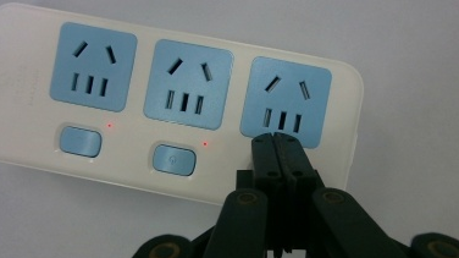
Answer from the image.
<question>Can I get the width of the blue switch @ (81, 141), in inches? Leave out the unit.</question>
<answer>0.5</answer>
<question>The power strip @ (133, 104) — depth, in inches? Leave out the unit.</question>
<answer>4.5</answer>
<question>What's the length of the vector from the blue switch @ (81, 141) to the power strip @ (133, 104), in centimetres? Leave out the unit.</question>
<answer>2.8</answer>
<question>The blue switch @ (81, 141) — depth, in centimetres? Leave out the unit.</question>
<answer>11.4</answer>
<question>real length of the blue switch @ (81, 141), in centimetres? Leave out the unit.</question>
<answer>1.8</answer>
